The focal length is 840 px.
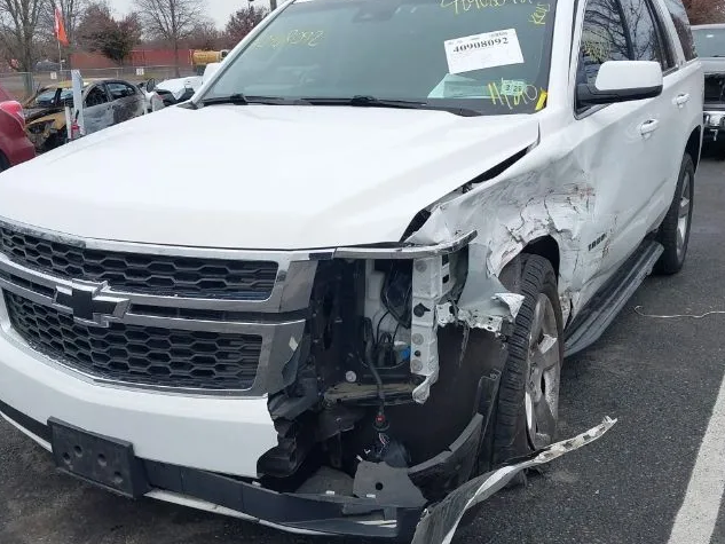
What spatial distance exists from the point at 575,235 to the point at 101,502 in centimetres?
207

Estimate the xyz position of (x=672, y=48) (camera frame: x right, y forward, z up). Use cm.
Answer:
(200, 549, 144)

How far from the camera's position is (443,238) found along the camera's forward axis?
235 centimetres

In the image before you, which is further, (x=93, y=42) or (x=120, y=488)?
(x=93, y=42)

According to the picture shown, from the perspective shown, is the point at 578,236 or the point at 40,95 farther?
the point at 40,95

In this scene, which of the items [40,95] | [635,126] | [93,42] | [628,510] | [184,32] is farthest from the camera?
[184,32]

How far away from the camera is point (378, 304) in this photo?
2.45 metres

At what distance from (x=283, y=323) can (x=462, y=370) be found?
22.6 inches

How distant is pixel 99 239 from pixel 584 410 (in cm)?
240

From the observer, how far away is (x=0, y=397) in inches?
116

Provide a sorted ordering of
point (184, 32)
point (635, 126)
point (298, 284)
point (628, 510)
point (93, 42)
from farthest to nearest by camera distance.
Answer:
point (184, 32) > point (93, 42) > point (635, 126) > point (628, 510) > point (298, 284)

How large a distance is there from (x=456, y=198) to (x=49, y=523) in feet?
6.14

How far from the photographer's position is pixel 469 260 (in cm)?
251

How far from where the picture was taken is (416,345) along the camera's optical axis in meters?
2.37

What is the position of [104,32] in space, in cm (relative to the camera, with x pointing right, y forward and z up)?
(-1393, 4536, 1294)

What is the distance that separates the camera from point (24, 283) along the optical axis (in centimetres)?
281

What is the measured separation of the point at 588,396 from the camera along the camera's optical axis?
403 centimetres

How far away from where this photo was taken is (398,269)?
8.11ft

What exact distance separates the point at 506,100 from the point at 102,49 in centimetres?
4700

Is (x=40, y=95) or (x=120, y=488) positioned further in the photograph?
(x=40, y=95)

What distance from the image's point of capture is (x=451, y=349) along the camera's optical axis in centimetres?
249

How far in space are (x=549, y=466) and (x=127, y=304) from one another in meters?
1.85

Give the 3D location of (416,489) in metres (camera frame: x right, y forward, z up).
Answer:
(0.15, 2.40, -0.62)
